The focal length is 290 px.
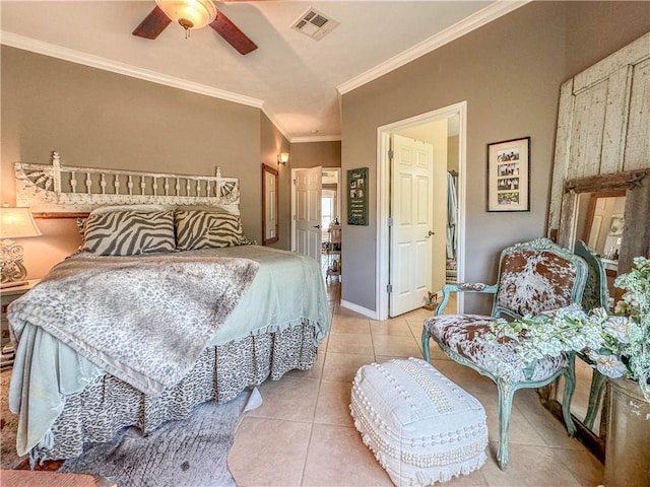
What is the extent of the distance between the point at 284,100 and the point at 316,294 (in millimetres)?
2994

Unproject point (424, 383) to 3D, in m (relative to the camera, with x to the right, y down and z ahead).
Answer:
(0.49, 0.69, 1.43)

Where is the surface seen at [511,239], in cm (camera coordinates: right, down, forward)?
(137, -3, 213)

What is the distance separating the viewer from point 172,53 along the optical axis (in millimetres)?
2738

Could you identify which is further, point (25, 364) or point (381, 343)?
point (381, 343)

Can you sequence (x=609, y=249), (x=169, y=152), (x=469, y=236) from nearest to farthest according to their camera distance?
(x=609, y=249)
(x=469, y=236)
(x=169, y=152)

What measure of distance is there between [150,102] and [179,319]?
9.17 feet

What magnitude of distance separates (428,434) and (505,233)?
159cm

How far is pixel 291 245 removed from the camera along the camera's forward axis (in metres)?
5.70

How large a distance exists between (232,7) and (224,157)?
6.06 ft

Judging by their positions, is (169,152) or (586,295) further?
(169,152)

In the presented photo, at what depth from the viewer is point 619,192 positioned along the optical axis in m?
1.42

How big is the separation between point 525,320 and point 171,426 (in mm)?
1817

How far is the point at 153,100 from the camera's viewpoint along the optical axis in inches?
126

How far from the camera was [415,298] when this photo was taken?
11.8 ft

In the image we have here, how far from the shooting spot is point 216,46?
103 inches

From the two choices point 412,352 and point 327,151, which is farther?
point 327,151

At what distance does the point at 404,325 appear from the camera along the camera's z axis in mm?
3133

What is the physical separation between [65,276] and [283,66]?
266 cm

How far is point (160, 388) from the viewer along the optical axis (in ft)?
4.70

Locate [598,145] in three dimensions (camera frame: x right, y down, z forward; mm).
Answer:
(1483, -531, 1571)

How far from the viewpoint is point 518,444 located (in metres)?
1.47

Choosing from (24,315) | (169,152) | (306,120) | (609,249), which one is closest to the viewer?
(24,315)
